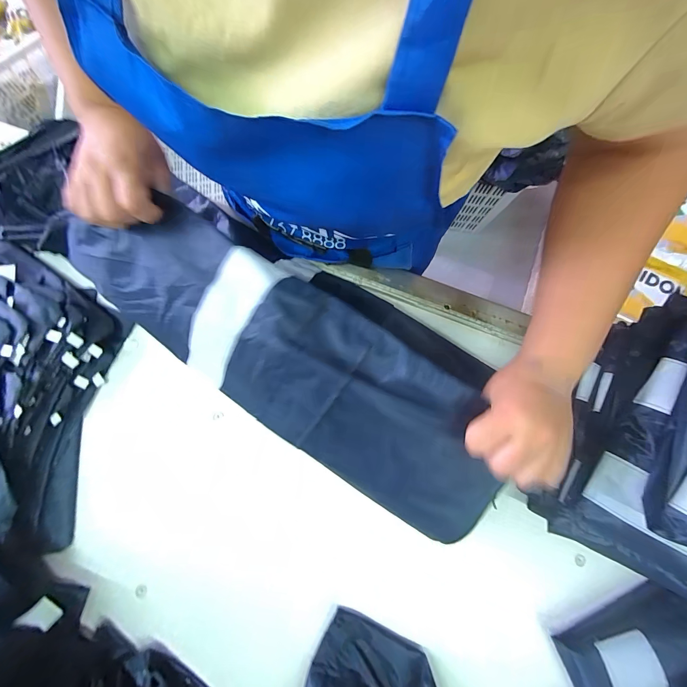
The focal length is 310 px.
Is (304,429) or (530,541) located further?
(530,541)

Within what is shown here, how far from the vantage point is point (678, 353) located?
29.8 centimetres

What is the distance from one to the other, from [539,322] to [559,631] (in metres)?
0.380

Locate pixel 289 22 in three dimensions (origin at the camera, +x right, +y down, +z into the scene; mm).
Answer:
(-23, -137, 135)

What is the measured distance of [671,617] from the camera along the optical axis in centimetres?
34.5

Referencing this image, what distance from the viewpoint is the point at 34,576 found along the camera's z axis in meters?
0.360

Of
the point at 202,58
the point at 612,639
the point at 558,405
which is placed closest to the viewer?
the point at 202,58

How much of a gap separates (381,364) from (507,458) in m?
0.129

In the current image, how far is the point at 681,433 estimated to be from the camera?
10.88 inches

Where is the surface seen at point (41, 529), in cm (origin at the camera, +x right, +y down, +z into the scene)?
(-36.3, 22.3, 37.8)

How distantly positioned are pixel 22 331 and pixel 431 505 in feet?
1.720

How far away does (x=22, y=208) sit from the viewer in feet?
1.441

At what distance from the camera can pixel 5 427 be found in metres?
0.385

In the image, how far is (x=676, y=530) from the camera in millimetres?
252

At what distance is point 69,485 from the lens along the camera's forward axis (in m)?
0.402

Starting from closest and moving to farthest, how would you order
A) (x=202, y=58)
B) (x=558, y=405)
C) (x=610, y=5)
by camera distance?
(x=610, y=5)
(x=202, y=58)
(x=558, y=405)

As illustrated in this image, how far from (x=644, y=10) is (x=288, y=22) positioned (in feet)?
0.458

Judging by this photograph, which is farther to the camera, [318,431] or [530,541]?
[530,541]

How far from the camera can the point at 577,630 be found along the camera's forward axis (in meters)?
0.366

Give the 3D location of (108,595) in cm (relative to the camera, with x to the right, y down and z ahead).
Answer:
(-28.1, 30.1, 37.5)

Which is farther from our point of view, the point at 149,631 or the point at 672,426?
the point at 149,631

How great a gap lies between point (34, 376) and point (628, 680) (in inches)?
29.83

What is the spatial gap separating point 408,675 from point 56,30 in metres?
0.745
